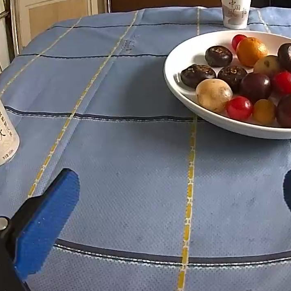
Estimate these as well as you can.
From where the picture was taken, the spot at (129, 93) is about 34.3 cm away.
Along the camera's viewing axis, the blue checked tablecloth seen at (123, 143) is 27.8 cm out.
Along the camera's viewing axis, the paper cup seen at (236, 7) is 43.4 cm out.
When the spot at (251, 140) and the spot at (196, 269) are compared by camera distance, the farther is the spot at (251, 140).
The 3D distance between the paper cup seen at (236, 7) and the blue checked tablecloth seen at (123, 143) comes to 38.0 cm.
Comparing the spot at (284, 33) with the spot at (233, 105), the object at greater depth is the spot at (284, 33).
Comparing how far the spot at (111, 188) and the spot at (50, 36) are from the camera, the nearer is the spot at (111, 188).
